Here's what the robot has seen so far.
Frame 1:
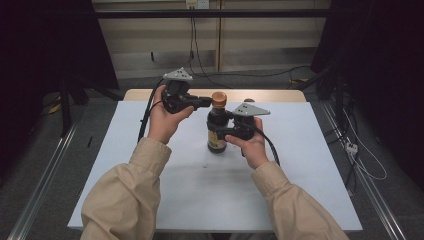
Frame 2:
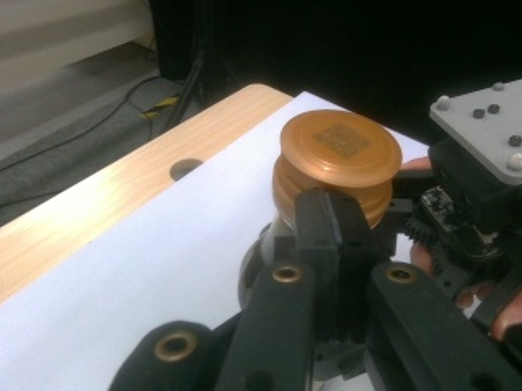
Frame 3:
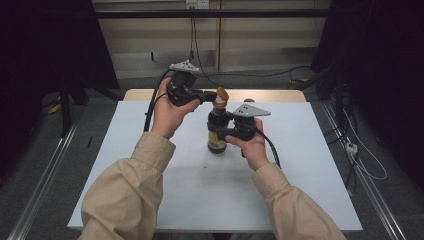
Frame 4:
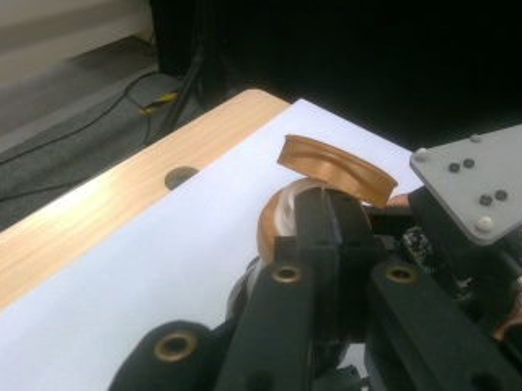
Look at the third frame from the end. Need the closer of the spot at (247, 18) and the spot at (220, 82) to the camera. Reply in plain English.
The spot at (247, 18) is nearer.
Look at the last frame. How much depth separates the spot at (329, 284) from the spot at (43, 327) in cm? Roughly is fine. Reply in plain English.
Something like 24 cm.
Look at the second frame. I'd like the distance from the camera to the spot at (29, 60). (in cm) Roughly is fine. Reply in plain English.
Estimated at 133 cm.
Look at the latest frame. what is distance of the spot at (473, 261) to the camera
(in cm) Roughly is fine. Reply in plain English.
The camera is 14 cm from the spot at (473, 261).
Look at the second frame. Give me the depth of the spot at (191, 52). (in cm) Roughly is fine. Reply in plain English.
Estimated at 154 cm.
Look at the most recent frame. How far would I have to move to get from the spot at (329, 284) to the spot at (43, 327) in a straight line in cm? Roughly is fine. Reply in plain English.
I get 33 cm.
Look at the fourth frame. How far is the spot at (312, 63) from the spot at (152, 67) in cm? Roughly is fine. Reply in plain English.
About 114 cm.
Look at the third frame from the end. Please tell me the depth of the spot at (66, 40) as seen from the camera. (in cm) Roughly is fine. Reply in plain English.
The camera is 139 cm from the spot at (66, 40).
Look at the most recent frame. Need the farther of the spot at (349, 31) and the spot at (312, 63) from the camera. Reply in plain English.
The spot at (312, 63) is further.
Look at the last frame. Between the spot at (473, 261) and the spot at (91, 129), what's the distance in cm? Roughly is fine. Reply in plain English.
approx 164 cm
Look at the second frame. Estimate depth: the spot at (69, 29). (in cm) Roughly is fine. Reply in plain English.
139 cm, roughly.
